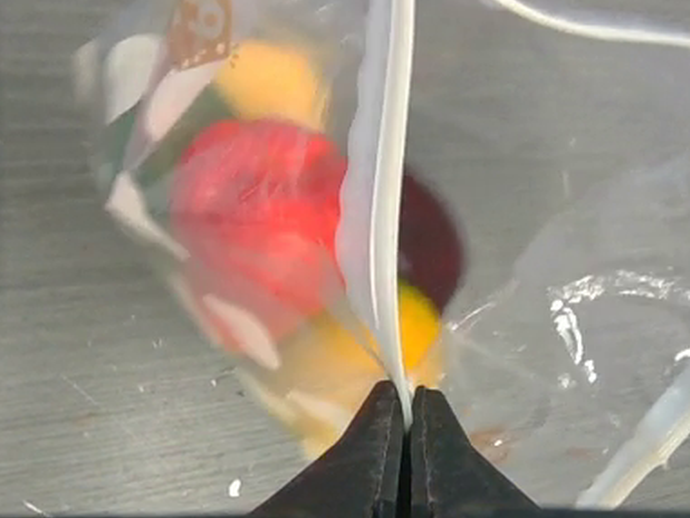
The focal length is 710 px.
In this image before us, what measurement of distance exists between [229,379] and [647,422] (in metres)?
0.251

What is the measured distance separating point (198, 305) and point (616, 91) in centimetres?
28.3

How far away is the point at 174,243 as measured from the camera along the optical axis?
347 millimetres

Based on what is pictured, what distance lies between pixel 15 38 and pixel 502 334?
0.941 feet

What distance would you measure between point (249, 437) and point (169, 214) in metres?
0.121

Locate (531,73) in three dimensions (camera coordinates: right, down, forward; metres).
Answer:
(0.110, -0.108, 0.417)

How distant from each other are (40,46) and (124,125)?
0.047m

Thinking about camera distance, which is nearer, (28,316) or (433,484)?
(433,484)

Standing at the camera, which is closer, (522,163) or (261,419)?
(261,419)

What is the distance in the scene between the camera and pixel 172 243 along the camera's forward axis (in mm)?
349

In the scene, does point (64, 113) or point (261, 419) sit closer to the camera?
point (64, 113)

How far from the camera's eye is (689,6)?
44.7 cm

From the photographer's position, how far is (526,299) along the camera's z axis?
0.418m

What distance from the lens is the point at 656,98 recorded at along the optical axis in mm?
444

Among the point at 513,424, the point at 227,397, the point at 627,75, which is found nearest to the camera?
the point at 227,397

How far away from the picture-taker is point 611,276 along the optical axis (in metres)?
0.430

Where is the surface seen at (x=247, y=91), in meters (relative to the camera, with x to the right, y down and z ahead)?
(-0.042, -0.073, 0.323)

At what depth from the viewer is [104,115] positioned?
347 millimetres

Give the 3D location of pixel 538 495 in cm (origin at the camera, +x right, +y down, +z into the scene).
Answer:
(11.5, 14.1, 40.4)

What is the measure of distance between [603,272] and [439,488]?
0.375 metres

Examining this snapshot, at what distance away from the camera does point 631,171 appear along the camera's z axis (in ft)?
1.443

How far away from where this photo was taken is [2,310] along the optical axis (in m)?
0.336

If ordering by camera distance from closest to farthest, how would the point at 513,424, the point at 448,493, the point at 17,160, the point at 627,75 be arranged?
the point at 448,493 < the point at 17,160 < the point at 513,424 < the point at 627,75
